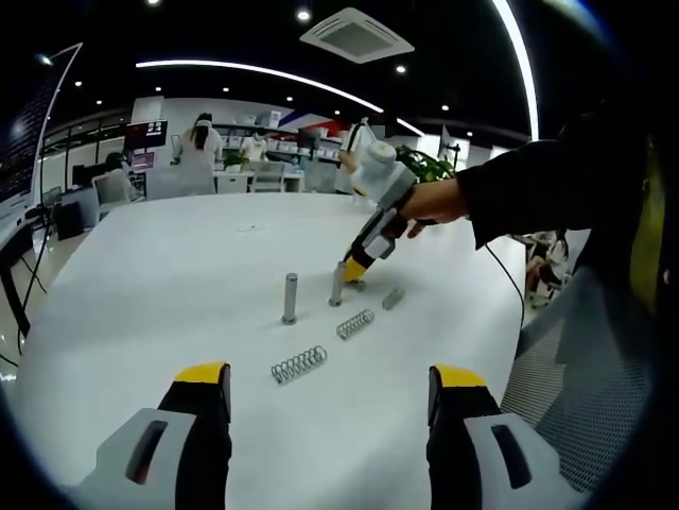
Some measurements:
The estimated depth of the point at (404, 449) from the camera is 11.8 cm.
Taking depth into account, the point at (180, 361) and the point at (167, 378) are 2.4 cm apart.
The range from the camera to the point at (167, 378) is 13.4 cm.
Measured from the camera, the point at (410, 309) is 30.2 cm away.
